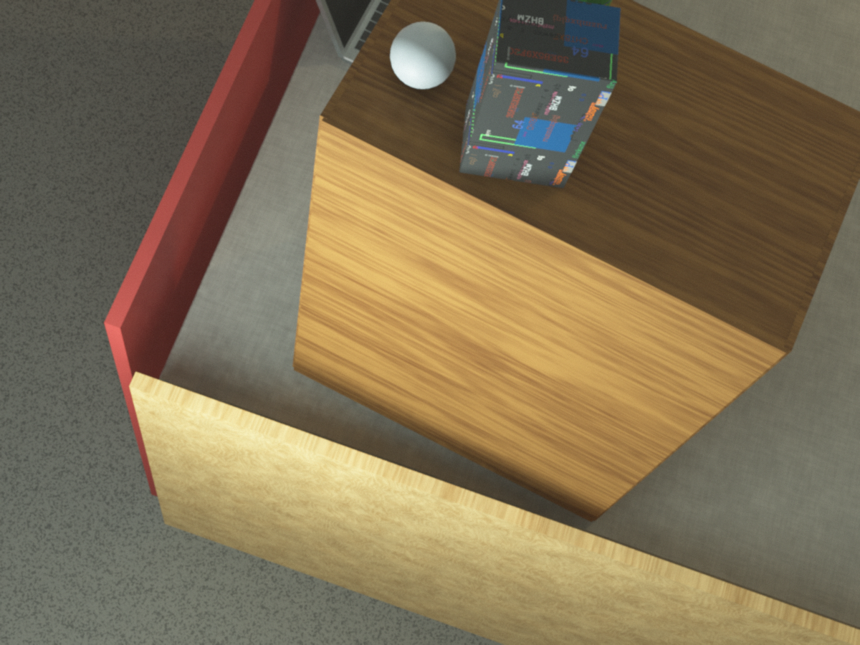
Q: what is distance of the spot at pixel (526,461) to the camera
A: 1.61 metres
Q: Which is nearest the camera out of the box near (540,89) and the spot at pixel (175,3)?
A: the box near (540,89)
Q: What depth would a depth sensor at the camera report for the ball near (423,55)?
A: 1.09 metres
Q: What depth does the camera see the spot at pixel (256,611) at?
A: 2.26 metres
Q: how much farther is the spot at pixel (624,551) compared to the spot at pixel (442,124)
A: 0.46 metres
Q: So how far away from us is the spot at pixel (299,254) in this picture?
A: 1.78 metres
Q: What's the camera depth reading for the spot at pixel (840,583)?
A: 1.71 metres
